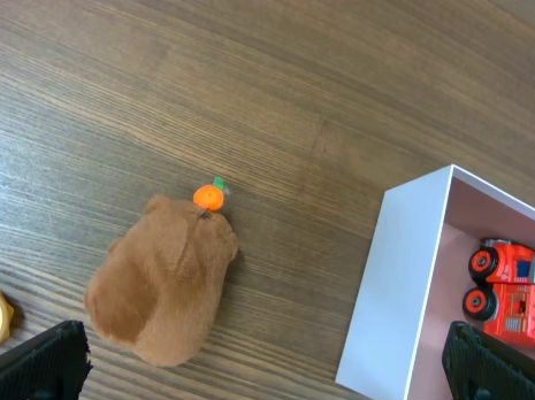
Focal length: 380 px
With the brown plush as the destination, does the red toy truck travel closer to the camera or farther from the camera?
Closer.
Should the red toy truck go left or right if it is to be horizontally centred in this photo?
Left.
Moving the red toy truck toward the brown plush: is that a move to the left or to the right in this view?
Left.
